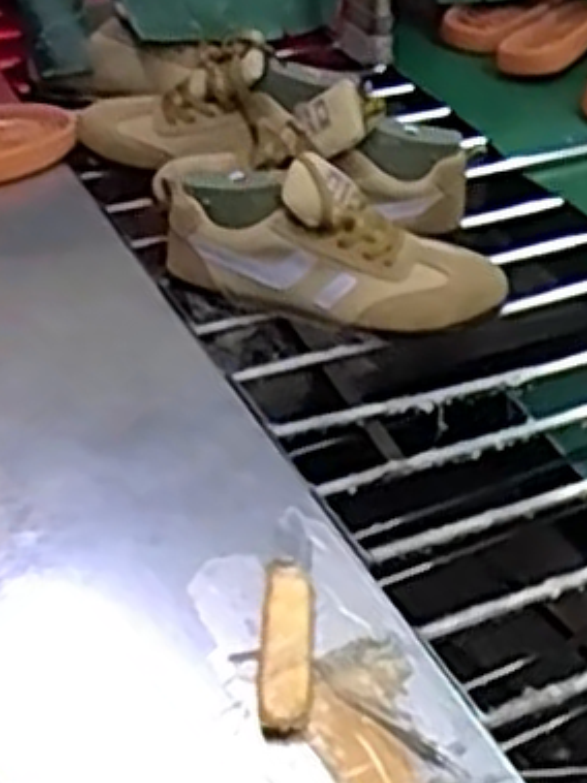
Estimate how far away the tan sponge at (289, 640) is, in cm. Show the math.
Edges: (287, 562), (283, 740)
Real size ≈ 9.9 cm
Size in pixels = √((287 - 283)² + (740 - 562)²) = 178 px
Focal length ≈ 1300 px
Depth = focal length × real size / size in pixels = 1300 × 9.9 / 178 = 72.3 cm
